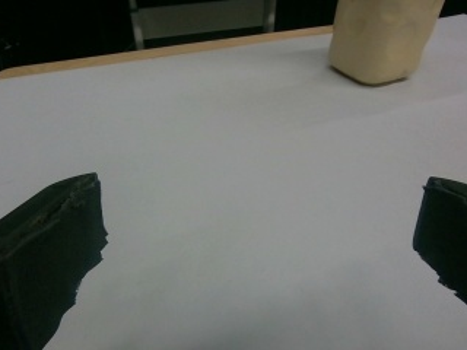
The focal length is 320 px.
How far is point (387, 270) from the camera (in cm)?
17.4
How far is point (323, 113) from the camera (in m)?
0.31
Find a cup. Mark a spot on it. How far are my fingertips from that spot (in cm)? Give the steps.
Where the fingertips would meet: pixel (256, 196), depth ≈ 11.4 cm
Cup: pixel (386, 40), depth ≈ 31.5 cm
Forward = object depth - fingertip depth = 31.5 - 11.4 = 20.1 cm
Right of the fingertips ≈ 14.7 cm
Down from the fingertips ≈ -14.3 cm
Total distance = √(forward² + right² + down²) = √(20.1² + 14.7² + (-14.3)²) = 28.7 cm
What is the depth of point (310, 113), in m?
0.31
